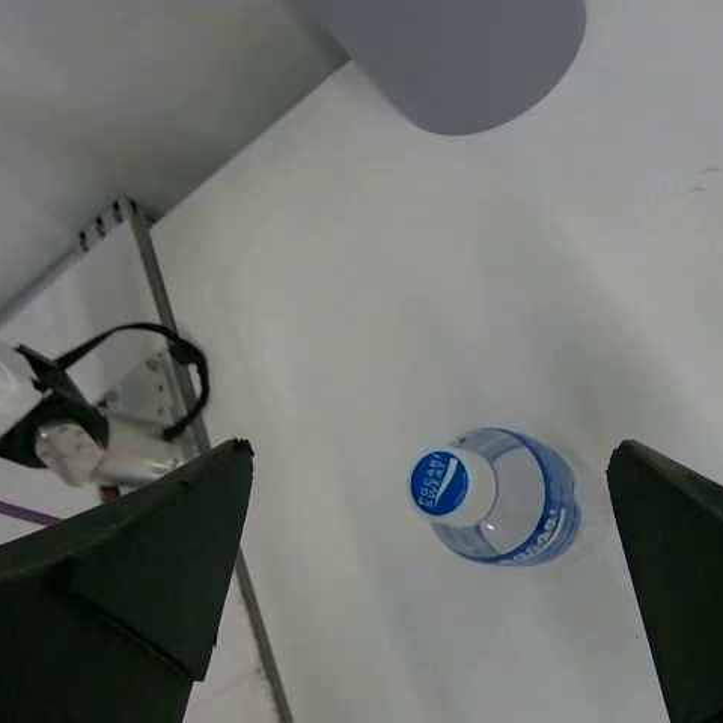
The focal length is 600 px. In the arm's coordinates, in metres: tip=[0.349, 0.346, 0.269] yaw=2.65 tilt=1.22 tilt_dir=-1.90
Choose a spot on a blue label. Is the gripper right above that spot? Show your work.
Blue label: at (440, 481)
Spot straight below the gripper: (549, 503)
Gap right in the image ~ -0.029 m
Gap up in the image ~ 0.006 m
Image right, in the arm's axes = (cos(yaw), sin(yaw)) = (cos(2.65), sin(2.65)) = (-0.882, 0.472)
Image up, in the arm's axes = (-sin(yaw), cos(yaw)) = (-0.472, -0.882)
Move = gap right * image right + gap up * image up = -0.029 * (-0.882, 0.472) + 0.006 * (-0.472, -0.882) = (0.023, -0.019) m
Goal = tip + move = (0.349, 0.346) + (0.023, -0.019) = (0.372, 0.327) m
Distance to move = sqrt(0.023**2 + (-0.019)**2) = 0.030 m
Lined up (within 0.02 m)? 0.030 >= 0.02, so no
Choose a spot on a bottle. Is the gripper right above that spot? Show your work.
Bottle: at (494, 493)
Spot straight below the gripper: (549, 503)
Gap right in the image ~ -0.014 m
Gap up in the image ~ 0.003 m
Image right, in the arm's axes = (cos(yaw), sin(yaw)) = (cos(2.65), sin(2.65)) = (-0.882, 0.472)
Image up, in the arm's axes = (-sin(yaw), cos(yaw)) = (-0.472, -0.882)
Move = gap right * image right + gap up * image up = -0.014 * (-0.882, 0.472) + 0.003 * (-0.472, -0.882) = (0.011, -0.009) m
Goal = tip + move = (0.349, 0.346) + (0.011, -0.009) = (0.360, 0.337) m
Distance to move = sqrt(0.011**2 + (-0.009)**2) = 0.014 m
Lined up (within 0.02 m)? 0.014 < 0.02, so yes
